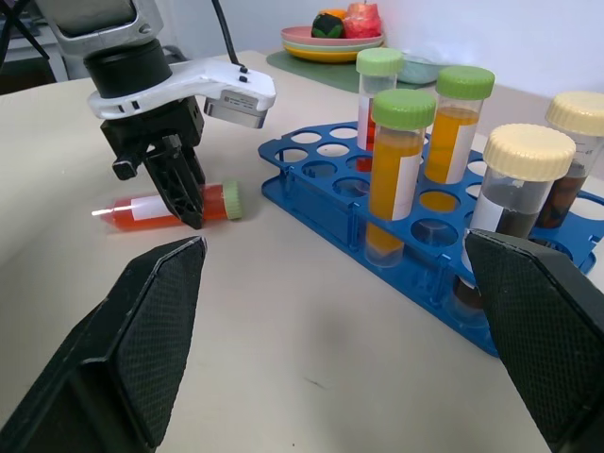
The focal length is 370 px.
the red tube located at [162, 209] distance from lens (cm): 29.8
3D dist pixel [438, 428] to the red tube located at [162, 209] (cm): 23.8
camera range to pixel [325, 225] (cm): 29.1
pixel [476, 120] z distance from camera (cm): 25.3
estimated 3D distance, pixel [505, 165] to pixel [156, 107] (cm): 19.9
sensor-to-pixel [505, 165] distance (cm): 16.0
pixel [476, 120] / pixel [401, 216] distance (cm): 8.7
